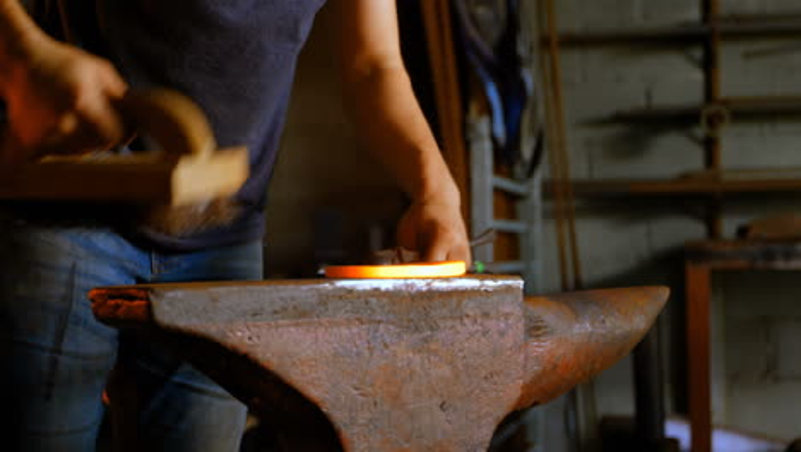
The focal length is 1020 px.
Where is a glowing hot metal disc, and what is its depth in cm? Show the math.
Position in the image: (397, 271)
Endpoints: (326, 273), (466, 269)
Apparent span = sqrt((466 - 326)^2 + (273 - 269)^2) = 140 px
Physical span ≈ 16.0 cm
Distance from the camera = focal length * physical span / apparent span = 1020 * 16.0 / 140 = 116.6 cm
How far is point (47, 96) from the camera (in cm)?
104.4
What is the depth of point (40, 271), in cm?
118.8
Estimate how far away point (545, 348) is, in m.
1.164
